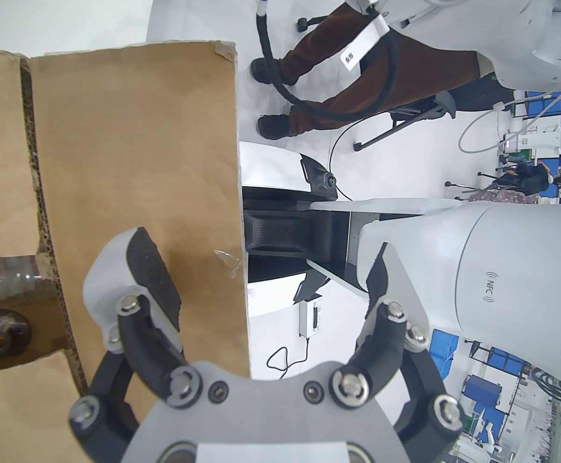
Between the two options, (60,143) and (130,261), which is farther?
(60,143)

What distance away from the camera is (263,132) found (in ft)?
3.437

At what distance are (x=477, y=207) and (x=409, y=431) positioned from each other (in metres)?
0.382

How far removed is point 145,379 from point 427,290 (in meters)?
0.392

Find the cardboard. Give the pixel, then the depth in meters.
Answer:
(136, 148), 0.120 meters

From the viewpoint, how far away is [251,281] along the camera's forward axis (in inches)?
25.61

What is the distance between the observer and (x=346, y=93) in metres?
0.804

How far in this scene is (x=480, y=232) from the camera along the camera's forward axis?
30.0 cm

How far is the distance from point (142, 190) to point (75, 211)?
0.142 ft

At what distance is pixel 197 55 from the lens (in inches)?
4.56

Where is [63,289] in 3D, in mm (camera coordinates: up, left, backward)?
(-36, 136, -127)

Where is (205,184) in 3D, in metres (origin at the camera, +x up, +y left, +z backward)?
(0.027, 0.043, -0.125)

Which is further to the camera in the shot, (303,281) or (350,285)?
(303,281)

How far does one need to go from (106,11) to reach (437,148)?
8.998 ft

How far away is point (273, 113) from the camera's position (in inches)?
42.75

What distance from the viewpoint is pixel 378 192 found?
1717 millimetres

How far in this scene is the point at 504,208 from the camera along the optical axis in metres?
0.306
